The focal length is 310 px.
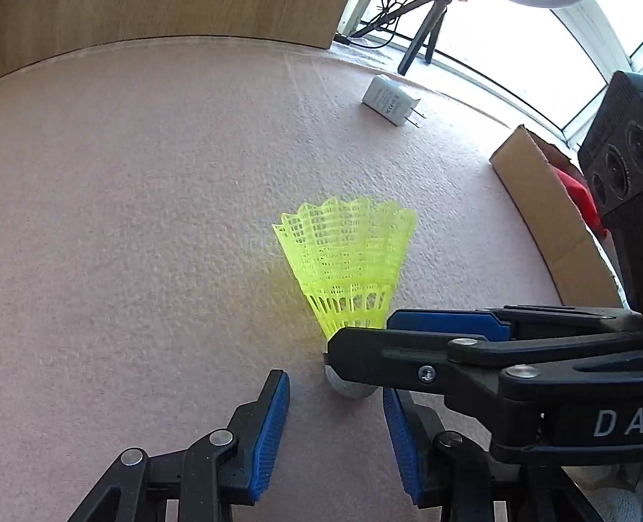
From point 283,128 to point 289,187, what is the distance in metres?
0.065

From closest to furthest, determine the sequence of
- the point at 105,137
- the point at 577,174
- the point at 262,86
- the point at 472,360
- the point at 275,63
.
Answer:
the point at 472,360 → the point at 105,137 → the point at 262,86 → the point at 275,63 → the point at 577,174

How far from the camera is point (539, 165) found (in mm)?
252

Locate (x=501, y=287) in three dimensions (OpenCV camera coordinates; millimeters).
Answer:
(139, 17, 209)

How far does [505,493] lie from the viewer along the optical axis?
0.051 meters

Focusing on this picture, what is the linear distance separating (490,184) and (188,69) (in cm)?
32.9

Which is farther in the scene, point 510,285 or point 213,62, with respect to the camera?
point 213,62

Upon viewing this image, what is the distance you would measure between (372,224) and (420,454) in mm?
84

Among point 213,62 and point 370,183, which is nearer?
point 370,183

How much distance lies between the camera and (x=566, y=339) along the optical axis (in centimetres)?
6.6

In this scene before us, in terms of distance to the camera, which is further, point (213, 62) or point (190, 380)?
point (213, 62)

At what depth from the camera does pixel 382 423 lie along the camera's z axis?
0.128 m

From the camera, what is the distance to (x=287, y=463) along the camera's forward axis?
0.351 feet

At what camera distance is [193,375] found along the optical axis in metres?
0.115

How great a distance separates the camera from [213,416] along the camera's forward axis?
109 mm

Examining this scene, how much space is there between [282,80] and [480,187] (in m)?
0.221

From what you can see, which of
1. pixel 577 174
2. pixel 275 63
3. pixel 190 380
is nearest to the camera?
pixel 190 380

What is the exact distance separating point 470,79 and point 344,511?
0.778 meters

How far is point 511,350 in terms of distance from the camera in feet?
0.208

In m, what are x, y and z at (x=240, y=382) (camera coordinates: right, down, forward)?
(-0.035, 0.050, 0.120)

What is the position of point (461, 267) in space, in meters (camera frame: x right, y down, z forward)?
(0.099, 0.003, 0.202)

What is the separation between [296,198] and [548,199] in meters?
0.251

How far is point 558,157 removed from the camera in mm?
324
